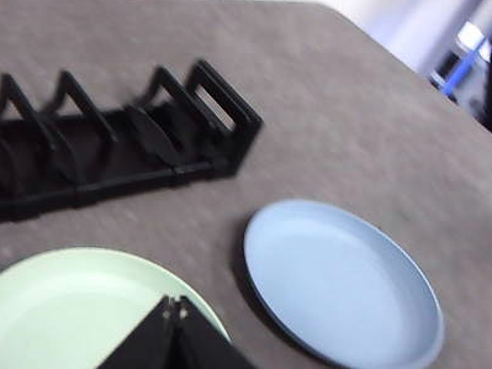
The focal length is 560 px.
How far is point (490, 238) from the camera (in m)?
0.698
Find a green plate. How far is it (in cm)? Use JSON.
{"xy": [54, 331], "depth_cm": 41.1}
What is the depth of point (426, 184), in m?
0.745
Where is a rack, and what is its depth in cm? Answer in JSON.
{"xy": [11, 159], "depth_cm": 48.8}
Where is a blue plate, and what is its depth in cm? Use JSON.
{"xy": [343, 283], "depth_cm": 55.2}
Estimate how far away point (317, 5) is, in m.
1.115
